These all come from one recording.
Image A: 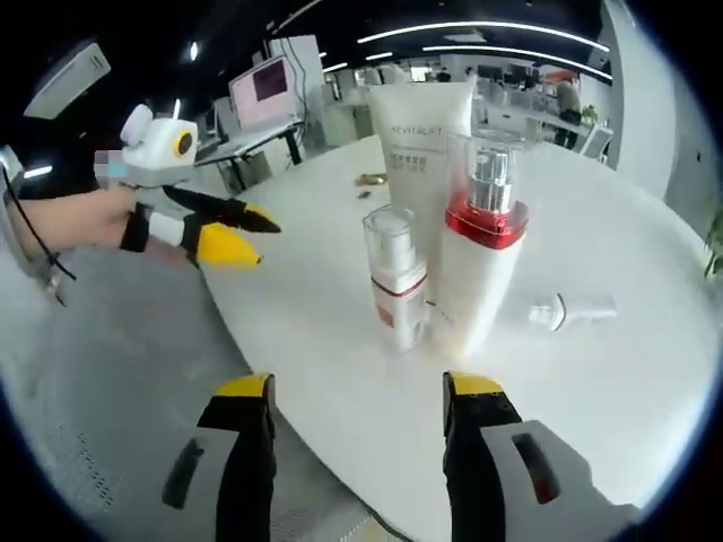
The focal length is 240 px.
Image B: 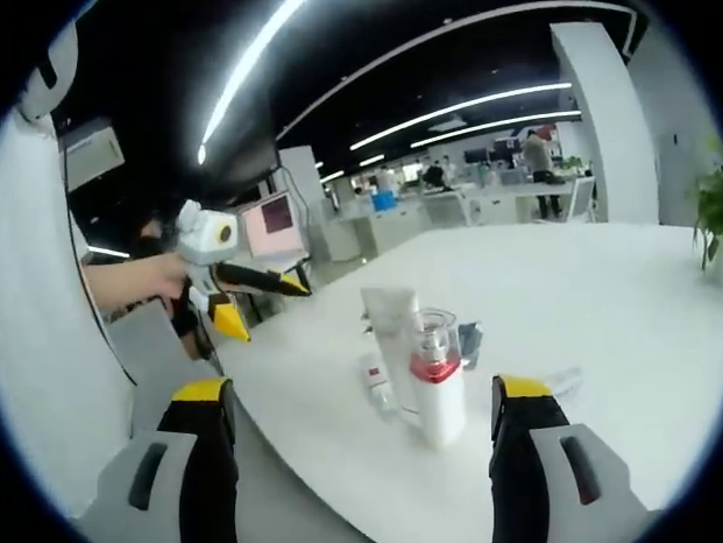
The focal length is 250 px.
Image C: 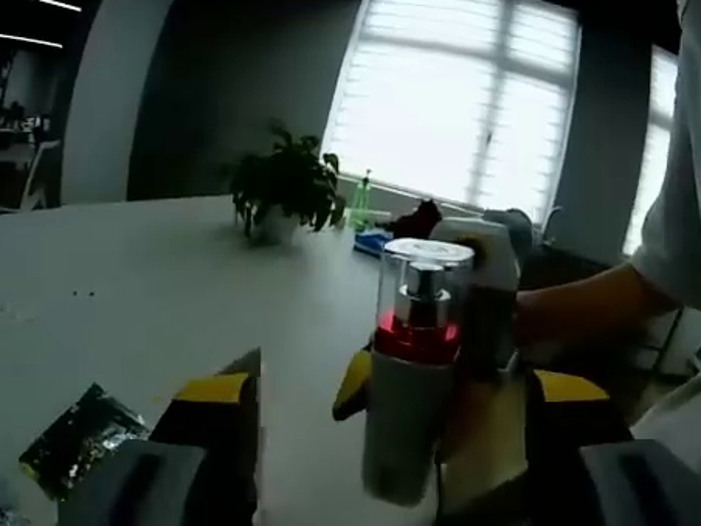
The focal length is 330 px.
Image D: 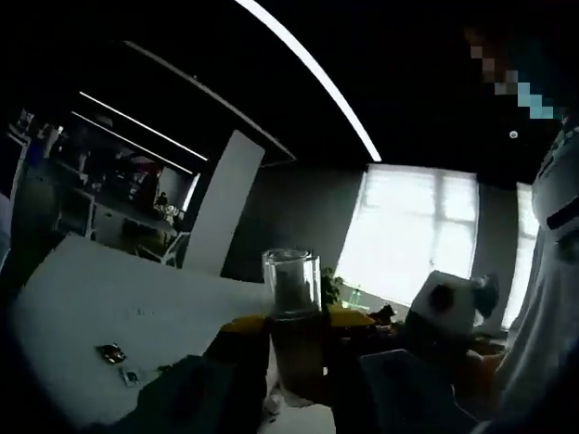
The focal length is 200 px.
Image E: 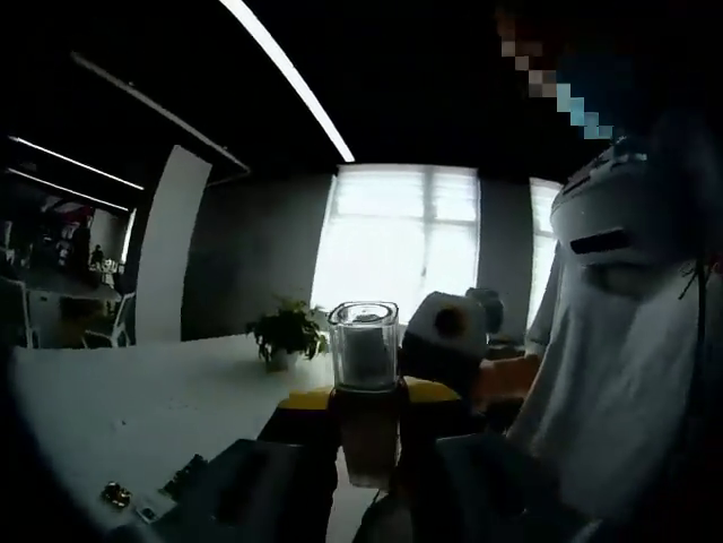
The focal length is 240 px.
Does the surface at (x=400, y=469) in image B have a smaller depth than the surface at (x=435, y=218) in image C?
yep
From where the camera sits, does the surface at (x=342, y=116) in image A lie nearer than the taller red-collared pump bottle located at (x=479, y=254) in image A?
nope
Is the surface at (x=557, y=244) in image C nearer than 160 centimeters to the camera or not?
nope
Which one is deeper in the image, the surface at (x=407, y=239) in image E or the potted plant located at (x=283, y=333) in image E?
surface at (x=407, y=239) in image E
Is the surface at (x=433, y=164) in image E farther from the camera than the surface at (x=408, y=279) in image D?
yep
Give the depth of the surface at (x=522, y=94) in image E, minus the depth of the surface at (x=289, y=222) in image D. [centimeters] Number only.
-202.0
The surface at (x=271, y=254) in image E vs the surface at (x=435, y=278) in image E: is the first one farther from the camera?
yep
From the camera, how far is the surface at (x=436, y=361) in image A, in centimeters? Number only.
18.2
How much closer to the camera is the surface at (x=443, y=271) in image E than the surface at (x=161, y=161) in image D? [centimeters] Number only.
276.6
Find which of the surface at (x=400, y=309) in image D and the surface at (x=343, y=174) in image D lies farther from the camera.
surface at (x=343, y=174) in image D
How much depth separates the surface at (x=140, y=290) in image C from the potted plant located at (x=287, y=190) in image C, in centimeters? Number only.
37.5
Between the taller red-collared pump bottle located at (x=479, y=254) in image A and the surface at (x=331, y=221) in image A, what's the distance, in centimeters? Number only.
29.8
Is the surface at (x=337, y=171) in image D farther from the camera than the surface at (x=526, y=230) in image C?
yep
